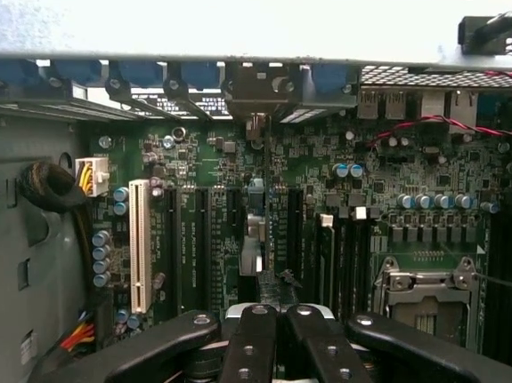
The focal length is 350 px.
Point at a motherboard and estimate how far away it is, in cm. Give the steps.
Pixel: (365, 210)
Edges: (94, 210), (489, 223)
Span in the image = sqrt((489 - 94)^2 + (223 - 210)^2) = 395 px
Actual span: about 27.2 cm
Distance = focal length * actual span / span in the image = 350 * 27.2 / 395 = 24.1 cm
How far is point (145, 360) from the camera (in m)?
0.082
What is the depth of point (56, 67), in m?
0.109
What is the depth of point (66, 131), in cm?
21.3
